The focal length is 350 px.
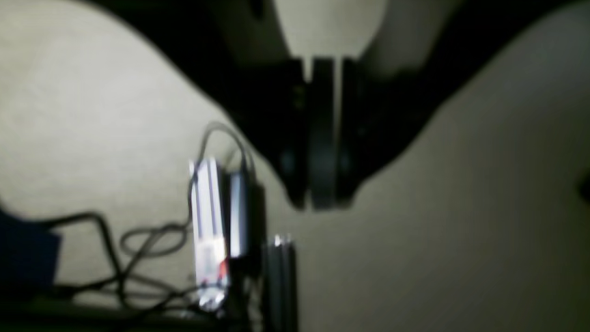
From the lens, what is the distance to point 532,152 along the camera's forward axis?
2.751ft

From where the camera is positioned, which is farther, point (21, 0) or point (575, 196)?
point (21, 0)

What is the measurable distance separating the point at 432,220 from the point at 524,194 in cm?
23.0

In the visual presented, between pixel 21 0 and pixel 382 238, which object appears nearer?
pixel 382 238

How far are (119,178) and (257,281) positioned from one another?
1.301 feet

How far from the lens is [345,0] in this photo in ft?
3.334

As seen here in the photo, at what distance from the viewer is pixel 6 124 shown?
0.934 metres

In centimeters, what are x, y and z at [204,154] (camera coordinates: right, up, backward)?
(-21.8, 2.7, -86.1)

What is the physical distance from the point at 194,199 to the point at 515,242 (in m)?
0.709

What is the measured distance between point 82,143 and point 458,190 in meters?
0.894

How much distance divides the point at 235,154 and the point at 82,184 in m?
0.329

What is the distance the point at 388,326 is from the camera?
70.4cm

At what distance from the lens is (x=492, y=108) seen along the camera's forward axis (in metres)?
0.898

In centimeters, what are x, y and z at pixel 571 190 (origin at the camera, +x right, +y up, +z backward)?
(64.3, -5.6, -79.2)

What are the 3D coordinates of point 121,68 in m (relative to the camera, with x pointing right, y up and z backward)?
(-0.448, 0.256, -0.976)

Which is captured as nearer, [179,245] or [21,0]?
[179,245]

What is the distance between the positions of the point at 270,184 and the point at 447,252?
432 mm

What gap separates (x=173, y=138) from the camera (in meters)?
0.886

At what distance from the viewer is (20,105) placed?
37.53 inches

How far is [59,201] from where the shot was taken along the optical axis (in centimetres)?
85.0

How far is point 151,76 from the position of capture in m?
0.960
